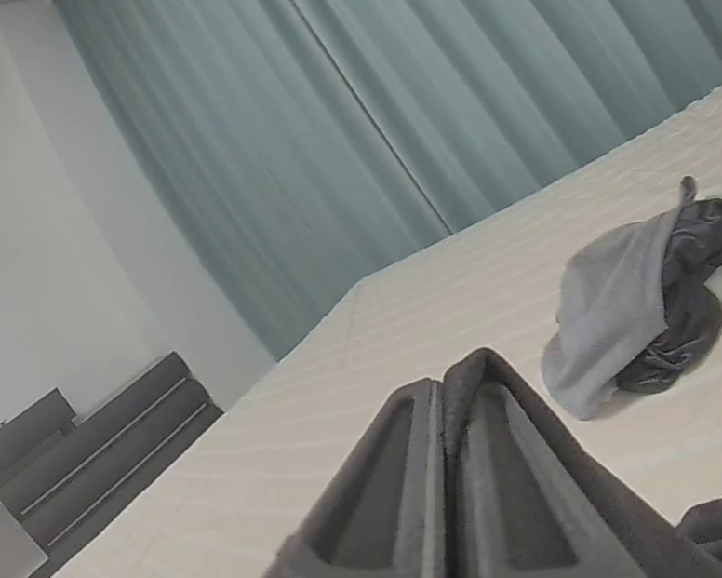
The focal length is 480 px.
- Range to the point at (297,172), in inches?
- It's roughly 85.6 inches from the lens.
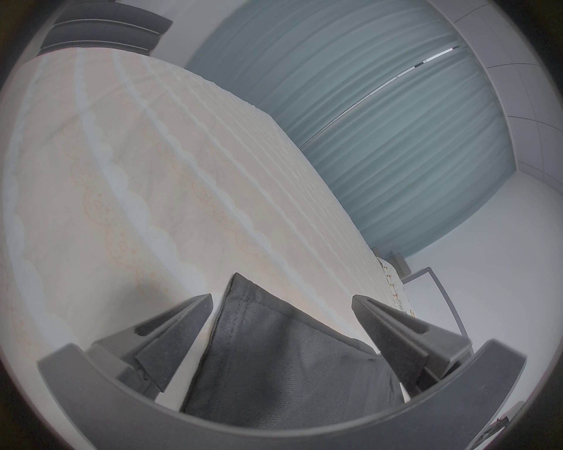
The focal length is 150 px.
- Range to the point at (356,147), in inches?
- It's roughly 43.6 inches from the lens.
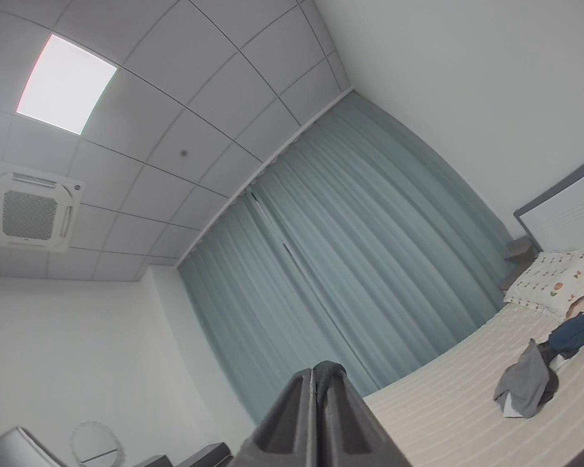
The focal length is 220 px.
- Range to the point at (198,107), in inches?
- It's roughly 63.2 inches from the lens.
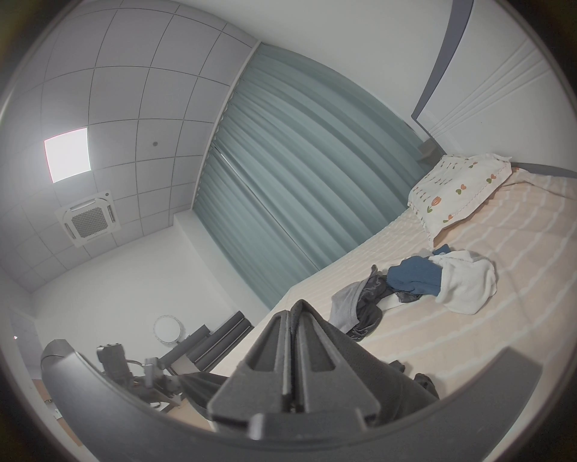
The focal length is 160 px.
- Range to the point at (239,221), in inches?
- It's roughly 94.7 inches from the lens.
